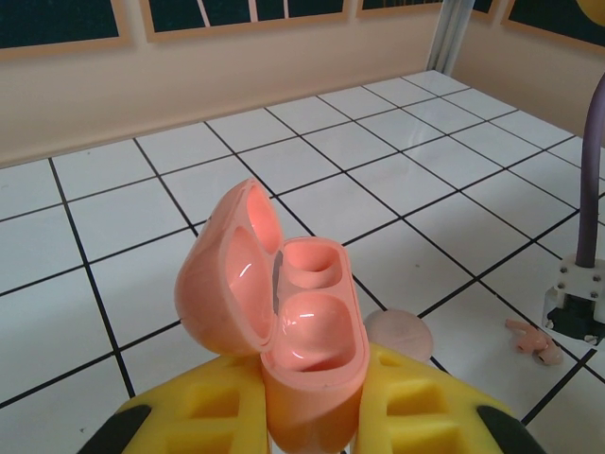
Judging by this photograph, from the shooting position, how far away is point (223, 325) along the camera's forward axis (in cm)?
6.3

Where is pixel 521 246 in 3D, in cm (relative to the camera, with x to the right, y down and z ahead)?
(23.1, 1.8, 38.9)

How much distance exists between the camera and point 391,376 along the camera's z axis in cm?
7.1

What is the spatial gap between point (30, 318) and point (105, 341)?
0.07 m

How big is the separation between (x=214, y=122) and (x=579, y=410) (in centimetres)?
50.9

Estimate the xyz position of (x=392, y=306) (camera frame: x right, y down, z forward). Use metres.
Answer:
(0.079, 0.067, 0.322)

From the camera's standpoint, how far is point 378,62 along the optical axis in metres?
0.72

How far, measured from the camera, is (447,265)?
361 mm

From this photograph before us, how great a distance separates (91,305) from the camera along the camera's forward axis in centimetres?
30.3

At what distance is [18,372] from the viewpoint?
26.0cm

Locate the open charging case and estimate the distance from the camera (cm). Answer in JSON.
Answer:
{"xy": [318, 332], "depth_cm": 8.1}

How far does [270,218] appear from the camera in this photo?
10.7 centimetres

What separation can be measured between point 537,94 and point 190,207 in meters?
0.65

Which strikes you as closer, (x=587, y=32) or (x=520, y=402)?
(x=520, y=402)

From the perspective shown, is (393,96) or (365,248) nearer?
(365,248)

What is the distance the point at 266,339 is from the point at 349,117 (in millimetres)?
548

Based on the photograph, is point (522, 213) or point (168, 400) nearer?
point (168, 400)

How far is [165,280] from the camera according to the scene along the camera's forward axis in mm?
327
